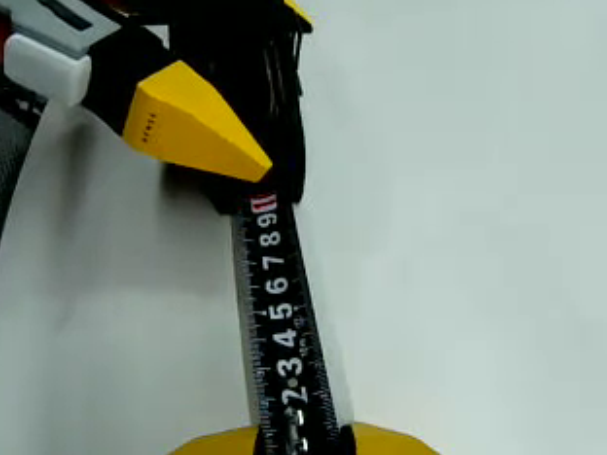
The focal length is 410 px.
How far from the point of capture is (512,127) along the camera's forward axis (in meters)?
0.187

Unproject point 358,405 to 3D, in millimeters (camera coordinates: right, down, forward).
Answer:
(19, 60, 130)

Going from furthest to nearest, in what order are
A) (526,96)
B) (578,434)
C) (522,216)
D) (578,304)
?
(526,96)
(522,216)
(578,304)
(578,434)

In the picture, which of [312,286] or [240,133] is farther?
[312,286]

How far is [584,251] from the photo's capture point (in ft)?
0.490

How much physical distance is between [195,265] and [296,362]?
6.7 centimetres

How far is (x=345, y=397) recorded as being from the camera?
0.432 feet

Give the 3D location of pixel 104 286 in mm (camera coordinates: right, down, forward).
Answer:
(-85, 26, 161)

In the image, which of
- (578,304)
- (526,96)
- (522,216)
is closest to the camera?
(578,304)

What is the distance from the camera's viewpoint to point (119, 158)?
19.8 centimetres

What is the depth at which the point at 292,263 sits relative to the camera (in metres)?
0.135

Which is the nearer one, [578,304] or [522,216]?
[578,304]

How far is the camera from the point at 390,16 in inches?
10.05

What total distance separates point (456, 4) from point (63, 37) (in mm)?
274

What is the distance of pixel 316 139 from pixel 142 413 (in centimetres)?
14.2

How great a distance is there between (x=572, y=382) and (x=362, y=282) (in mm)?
92

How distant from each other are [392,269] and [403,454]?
80 mm

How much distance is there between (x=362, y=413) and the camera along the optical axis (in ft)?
0.421

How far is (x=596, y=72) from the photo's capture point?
0.209 metres

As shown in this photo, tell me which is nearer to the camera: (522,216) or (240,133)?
(240,133)

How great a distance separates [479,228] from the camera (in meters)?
0.160

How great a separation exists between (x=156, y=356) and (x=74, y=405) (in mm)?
42

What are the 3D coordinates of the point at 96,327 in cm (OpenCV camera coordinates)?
(-8.5, 4.1, 15.1)
